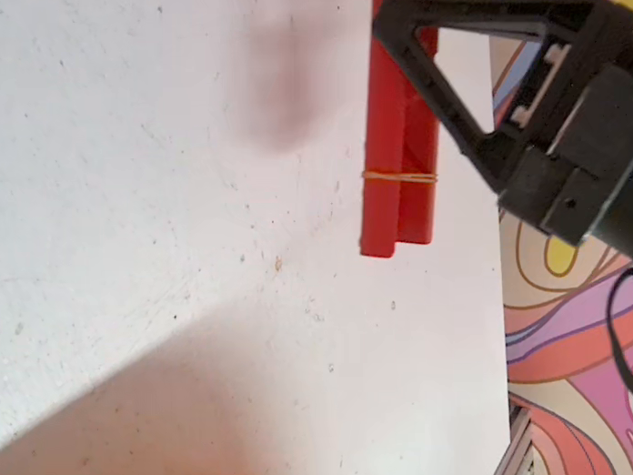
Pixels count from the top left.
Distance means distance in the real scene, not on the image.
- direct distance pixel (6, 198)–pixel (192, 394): 0.106 m
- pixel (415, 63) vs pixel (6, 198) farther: Pixel (415, 63)
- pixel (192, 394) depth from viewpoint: 0.256 m
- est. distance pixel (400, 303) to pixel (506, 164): 0.200 m
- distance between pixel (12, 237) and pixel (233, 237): 0.099 m
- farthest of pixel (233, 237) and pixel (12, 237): Pixel (233, 237)
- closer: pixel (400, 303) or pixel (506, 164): Pixel (506, 164)
